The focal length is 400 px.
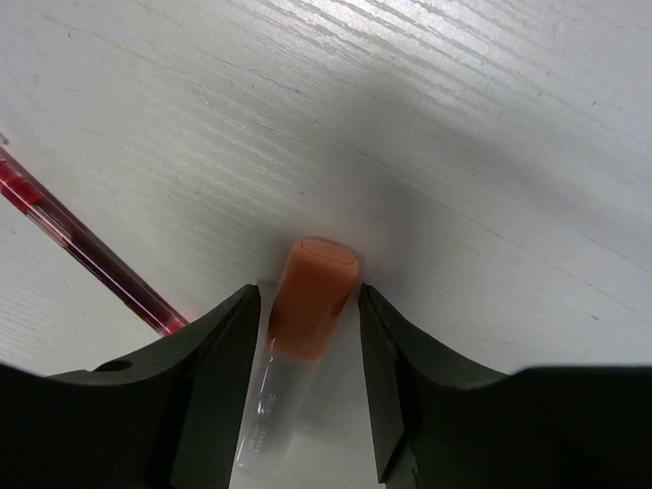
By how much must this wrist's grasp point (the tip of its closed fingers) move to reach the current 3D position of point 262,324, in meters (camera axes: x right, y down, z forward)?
(-0.019, 0.013, 0.011)

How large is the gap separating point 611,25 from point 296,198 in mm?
103

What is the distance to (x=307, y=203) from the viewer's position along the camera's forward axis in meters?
0.138

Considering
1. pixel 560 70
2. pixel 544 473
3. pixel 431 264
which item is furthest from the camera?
pixel 431 264

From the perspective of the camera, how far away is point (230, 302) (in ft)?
0.402

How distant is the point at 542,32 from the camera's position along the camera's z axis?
111mm

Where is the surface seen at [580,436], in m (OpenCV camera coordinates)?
(0.020, 0.015, 0.031)

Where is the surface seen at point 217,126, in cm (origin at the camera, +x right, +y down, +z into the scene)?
(-3.6, -4.1, 13.1)

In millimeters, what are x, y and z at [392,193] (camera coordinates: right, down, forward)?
(22, -19, 134)

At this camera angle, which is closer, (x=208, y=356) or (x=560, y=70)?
(x=208, y=356)

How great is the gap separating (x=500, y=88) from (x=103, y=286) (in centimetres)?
16.2

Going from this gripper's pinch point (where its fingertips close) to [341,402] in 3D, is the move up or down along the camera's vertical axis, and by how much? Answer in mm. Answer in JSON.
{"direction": "down", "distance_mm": 49}

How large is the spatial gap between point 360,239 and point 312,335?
38 mm

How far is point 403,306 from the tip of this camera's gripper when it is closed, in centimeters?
3.6

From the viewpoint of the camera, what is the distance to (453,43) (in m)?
0.115

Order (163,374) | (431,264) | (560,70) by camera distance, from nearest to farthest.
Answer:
(163,374), (560,70), (431,264)

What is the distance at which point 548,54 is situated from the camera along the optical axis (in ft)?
0.372

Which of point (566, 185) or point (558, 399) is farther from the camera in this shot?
point (566, 185)

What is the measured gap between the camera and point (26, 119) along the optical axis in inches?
5.40

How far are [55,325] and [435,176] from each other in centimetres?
16.9

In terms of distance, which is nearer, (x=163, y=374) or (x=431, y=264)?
(x=163, y=374)

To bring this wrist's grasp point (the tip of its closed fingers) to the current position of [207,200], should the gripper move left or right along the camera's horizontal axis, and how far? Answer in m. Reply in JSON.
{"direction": "left", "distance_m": 0.036}

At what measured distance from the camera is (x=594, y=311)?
0.143m

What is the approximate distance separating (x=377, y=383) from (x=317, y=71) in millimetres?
92

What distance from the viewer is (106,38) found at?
12.4 cm

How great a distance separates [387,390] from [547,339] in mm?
95

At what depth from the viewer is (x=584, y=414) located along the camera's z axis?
0.032 metres
